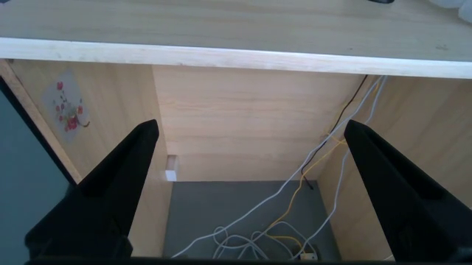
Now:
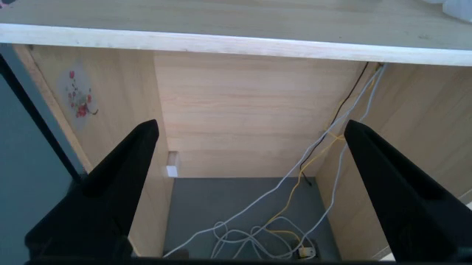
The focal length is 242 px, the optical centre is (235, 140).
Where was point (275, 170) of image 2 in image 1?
[276, 173]
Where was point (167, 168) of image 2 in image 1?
[166, 172]
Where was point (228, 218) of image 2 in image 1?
[228, 223]
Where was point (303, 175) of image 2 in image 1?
[305, 179]
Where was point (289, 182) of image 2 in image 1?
[291, 186]
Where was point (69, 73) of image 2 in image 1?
[57, 84]
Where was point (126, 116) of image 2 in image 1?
[122, 124]
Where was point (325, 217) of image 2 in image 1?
[328, 222]
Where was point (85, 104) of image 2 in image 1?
[75, 117]
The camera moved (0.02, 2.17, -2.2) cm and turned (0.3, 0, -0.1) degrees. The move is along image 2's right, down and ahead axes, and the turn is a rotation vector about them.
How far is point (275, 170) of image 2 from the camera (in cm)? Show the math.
Same point in image 1: (276, 173)
Lens distortion: small
With the camera's turn undone = (276, 173) rotated by (-0.3, 0, 0.1) degrees = (276, 174)
Disparity in y = 174 − 170 = 4 px, too small to triangulate
Depth ≈ 122.9 cm
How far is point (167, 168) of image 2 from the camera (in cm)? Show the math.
Same point in image 1: (166, 172)
Lens distortion: small
With the camera's turn undone = (166, 172) rotated by (-0.3, 0, 0.1) degrees = (166, 173)
Disparity in y = 173 − 168 = 5 px, too small to triangulate
Depth ≈ 103.2 cm
